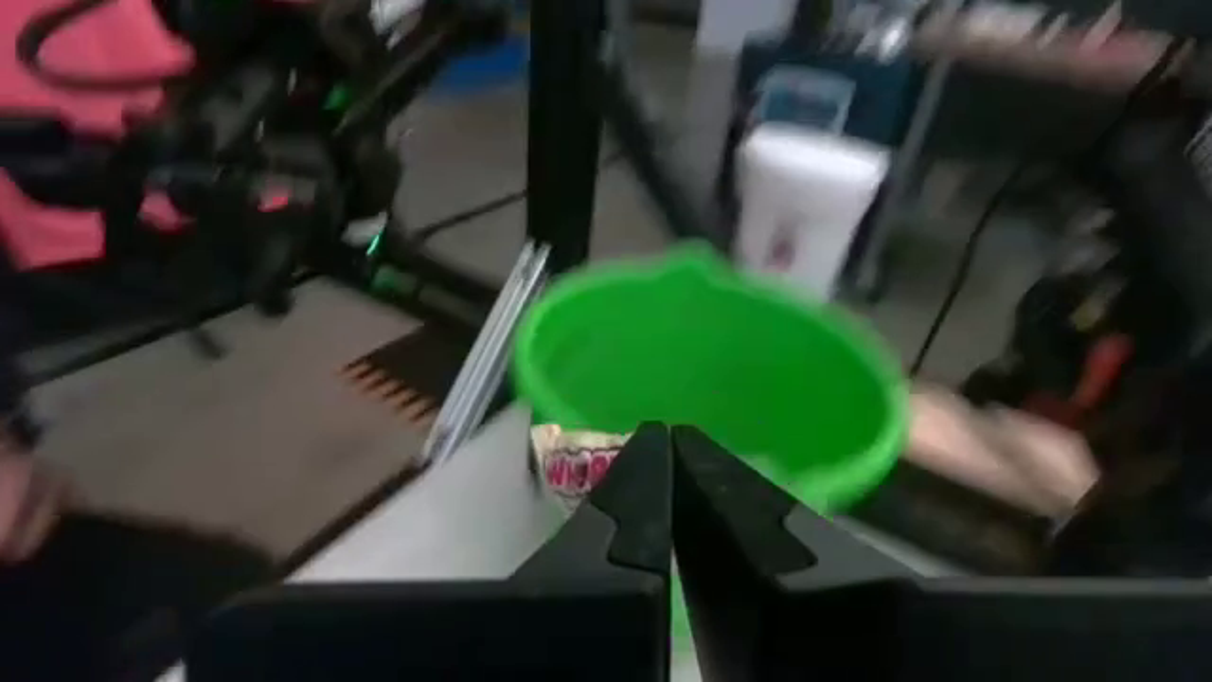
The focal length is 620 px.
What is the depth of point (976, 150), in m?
2.244
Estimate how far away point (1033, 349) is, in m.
1.657
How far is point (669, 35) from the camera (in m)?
3.849
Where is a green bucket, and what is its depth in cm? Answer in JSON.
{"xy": [667, 341], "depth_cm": 32.0}
